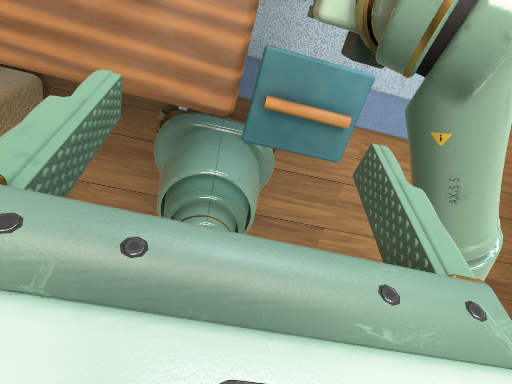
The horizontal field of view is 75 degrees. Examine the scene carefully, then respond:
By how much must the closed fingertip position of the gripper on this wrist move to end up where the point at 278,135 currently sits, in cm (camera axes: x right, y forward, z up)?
(5.1, 56.5, 9.3)

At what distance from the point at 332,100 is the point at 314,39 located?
2.401ft

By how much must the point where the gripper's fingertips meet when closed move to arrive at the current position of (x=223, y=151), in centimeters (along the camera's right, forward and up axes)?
(-10.3, 93.6, 10.4)

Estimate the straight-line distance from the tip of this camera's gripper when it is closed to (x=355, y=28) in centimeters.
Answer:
17.2

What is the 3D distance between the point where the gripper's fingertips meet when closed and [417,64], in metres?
0.10

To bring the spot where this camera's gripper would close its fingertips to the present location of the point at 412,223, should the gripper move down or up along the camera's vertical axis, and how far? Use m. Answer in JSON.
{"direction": "down", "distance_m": 0.039}

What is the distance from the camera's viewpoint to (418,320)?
65 millimetres

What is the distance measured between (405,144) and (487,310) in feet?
5.38

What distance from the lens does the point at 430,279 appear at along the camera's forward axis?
0.07 meters

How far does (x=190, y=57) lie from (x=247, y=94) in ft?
2.67

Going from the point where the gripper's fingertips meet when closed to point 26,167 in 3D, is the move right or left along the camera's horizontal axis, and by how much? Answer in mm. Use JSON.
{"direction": "left", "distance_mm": 54}

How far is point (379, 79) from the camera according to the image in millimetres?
1377

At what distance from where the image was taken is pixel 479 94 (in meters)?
0.18

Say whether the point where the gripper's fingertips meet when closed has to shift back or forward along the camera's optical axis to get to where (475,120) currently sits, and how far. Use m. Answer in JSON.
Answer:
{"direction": "forward", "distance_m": 0.040}

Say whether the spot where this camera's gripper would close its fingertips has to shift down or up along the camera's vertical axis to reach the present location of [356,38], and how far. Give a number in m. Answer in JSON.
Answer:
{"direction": "up", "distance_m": 0.100}

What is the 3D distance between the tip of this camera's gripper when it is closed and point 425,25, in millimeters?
99

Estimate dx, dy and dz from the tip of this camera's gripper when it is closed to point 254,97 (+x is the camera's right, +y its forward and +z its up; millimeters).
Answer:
(0, 521, 163)

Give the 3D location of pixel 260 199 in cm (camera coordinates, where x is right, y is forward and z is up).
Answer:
(2.3, 168.1, -3.8)

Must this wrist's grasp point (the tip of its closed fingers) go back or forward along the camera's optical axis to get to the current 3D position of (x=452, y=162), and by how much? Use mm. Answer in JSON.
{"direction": "forward", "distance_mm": 66}

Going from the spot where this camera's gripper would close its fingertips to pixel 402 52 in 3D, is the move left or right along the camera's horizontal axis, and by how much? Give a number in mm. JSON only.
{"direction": "right", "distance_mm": 80}
